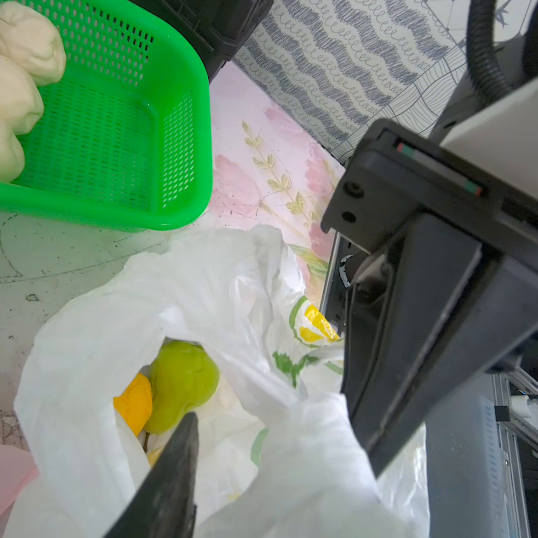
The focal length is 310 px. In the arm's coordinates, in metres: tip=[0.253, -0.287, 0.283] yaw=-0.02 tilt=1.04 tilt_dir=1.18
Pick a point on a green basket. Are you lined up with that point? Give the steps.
Green basket: at (115, 143)
Where the gripper would land if lowered straight down: (112, 424)
Offset right in the picture ≈ -0.055 m
Offset up in the picture ≈ 0.302 m
Picture right, in the arm's axes = (cos(yaw), sin(yaw)) = (cos(-0.02), sin(-0.02)) = (1.000, -0.020)
Picture up, in the arm's axes = (-sin(yaw), cos(yaw)) = (0.020, 1.000)
Move = offset right × picture right + offset up × picture up = -0.055 × (1.000, -0.020) + 0.302 × (0.020, 1.000) = (-0.049, 0.303) m
New position = tip + move = (0.253, -0.287) + (-0.049, 0.303) = (0.204, 0.016) m
Length of the move = √((-0.049)² + 0.303²) = 0.307 m
Lined up (within 0.02 m)? 0.307 ≥ 0.02, so no
